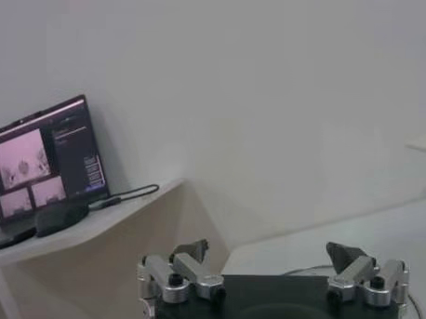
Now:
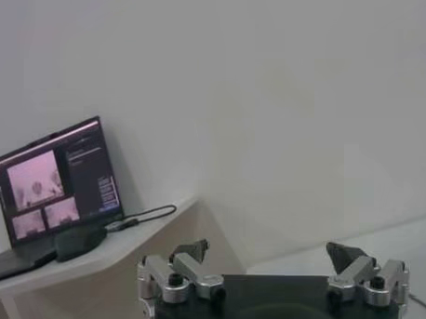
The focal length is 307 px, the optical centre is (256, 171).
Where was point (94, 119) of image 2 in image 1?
[79, 98]
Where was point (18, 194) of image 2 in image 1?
[4, 173]
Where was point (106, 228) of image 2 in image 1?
[89, 206]
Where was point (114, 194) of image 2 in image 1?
[100, 174]
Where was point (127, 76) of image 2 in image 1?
[114, 55]
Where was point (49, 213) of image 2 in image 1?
[36, 192]
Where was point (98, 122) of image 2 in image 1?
[83, 101]
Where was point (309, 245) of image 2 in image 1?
[291, 230]
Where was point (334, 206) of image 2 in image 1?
[319, 190]
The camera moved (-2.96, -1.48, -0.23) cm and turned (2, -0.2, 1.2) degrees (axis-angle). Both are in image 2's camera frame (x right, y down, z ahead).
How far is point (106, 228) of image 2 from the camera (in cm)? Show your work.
Match in image 1: (89, 206)
Lens distortion: small
Without the rotation = (89, 206) rotated by (-2, 0.2, -1.2) degrees = (90, 220)
Parallax in x = 90 - 106 = -16 px
Pixels from centre = 90 - 256 = -166 px
Depth = (focal length × move right - pixels from centre × move ahead) / parallax = (307 × (-2.96) - (-166) × (-0.23)) / (-16) = (-908.72 - 38.18) / (-16) = -946.9 / (-16) = 59.2 cm
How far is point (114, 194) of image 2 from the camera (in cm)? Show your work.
Match in image 1: (100, 174)
Lens distortion: small
Without the rotation = (100, 174) rotated by (-2, 0.2, -1.2) degrees = (101, 188)
Parallax in x = 101 - 114 = -13 px
Pixels from centre = 101 - 256 = -155 px
Depth = (focal length × move right - pixels from centre × move ahead) / parallax = (307 × (-2.96) - (-155) × (-0.23)) / (-13) = (-908.72 - 35.65) / (-13) = -944.37 / (-13) = 72.6 cm
